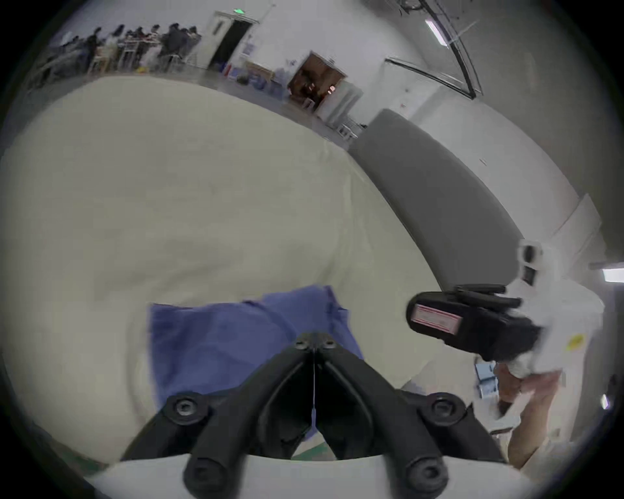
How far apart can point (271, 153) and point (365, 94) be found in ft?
25.70

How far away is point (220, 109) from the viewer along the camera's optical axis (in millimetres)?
576

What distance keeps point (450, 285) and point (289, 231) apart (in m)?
0.82

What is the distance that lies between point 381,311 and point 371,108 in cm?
842.4

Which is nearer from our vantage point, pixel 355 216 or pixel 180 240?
pixel 180 240

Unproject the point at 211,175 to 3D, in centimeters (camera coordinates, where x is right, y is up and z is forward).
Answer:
(-21.6, 15.9, 34.0)

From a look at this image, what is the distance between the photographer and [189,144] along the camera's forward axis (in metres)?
0.35

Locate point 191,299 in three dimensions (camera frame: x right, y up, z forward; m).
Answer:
(-0.154, -0.063, 0.198)

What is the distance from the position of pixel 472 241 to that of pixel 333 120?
645.7 cm

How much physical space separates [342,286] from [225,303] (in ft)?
0.78

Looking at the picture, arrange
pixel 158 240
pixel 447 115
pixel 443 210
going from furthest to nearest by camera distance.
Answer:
pixel 447 115
pixel 443 210
pixel 158 240

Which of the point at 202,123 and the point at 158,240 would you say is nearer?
the point at 158,240

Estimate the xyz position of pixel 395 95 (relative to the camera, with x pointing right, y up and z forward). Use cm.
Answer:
(350.2, 651.4, 548.6)

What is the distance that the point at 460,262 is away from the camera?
0.69 m

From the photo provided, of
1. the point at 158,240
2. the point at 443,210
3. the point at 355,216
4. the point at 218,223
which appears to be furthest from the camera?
the point at 443,210

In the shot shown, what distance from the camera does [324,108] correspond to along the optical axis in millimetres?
5409

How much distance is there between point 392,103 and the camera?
5.81m

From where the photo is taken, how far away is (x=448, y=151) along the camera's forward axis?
740mm

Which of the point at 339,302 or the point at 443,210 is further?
the point at 443,210

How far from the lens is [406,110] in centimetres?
540.7

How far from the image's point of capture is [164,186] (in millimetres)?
254

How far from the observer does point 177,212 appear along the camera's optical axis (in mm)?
249

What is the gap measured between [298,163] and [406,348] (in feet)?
2.20
